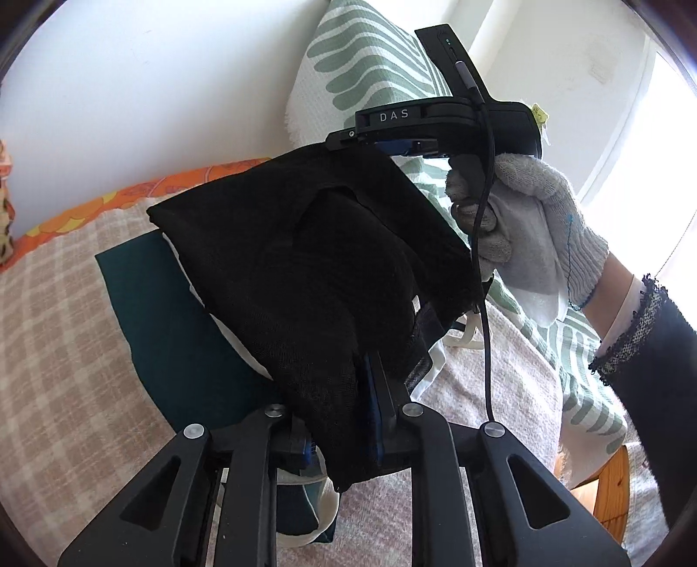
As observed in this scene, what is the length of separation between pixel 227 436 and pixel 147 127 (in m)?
0.444

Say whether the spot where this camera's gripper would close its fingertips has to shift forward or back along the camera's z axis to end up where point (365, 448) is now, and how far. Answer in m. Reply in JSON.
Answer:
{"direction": "back", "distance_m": 0.047}

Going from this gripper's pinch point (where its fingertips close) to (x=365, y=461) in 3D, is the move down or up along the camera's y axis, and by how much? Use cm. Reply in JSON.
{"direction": "down", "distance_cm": 2.7}

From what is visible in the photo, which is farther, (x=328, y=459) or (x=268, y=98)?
(x=268, y=98)

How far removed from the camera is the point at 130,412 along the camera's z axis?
90 mm

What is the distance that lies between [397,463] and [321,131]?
0.522 meters

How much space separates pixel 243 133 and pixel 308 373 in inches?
19.52

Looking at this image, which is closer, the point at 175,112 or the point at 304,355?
the point at 304,355

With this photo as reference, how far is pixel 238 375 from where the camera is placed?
0.118 m

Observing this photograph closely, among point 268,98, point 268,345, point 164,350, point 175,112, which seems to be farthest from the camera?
point 268,98

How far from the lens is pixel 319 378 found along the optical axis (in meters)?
0.090

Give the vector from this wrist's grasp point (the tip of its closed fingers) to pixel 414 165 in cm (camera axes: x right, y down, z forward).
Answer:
(11.6, -23.6, 27.2)

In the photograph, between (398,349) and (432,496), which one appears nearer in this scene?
(432,496)

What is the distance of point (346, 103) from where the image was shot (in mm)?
405

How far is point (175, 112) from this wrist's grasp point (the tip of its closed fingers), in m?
0.441

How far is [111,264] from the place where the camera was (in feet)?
0.420

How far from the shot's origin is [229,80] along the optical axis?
1.073ft

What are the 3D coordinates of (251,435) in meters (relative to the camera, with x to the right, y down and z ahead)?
(-0.025, 0.040, 0.062)

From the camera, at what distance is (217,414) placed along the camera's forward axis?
105 millimetres

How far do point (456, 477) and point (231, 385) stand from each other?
0.345ft

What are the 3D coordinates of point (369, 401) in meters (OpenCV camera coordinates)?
(0.008, 0.038, 0.084)

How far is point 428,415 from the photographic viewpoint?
0.068 meters

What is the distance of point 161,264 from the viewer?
140 mm

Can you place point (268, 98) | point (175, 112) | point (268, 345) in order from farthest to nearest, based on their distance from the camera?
point (268, 98), point (175, 112), point (268, 345)

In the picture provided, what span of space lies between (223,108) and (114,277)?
0.389 metres

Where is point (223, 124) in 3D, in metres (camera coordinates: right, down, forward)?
(-0.214, -0.289, 0.381)

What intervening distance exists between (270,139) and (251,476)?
0.570m
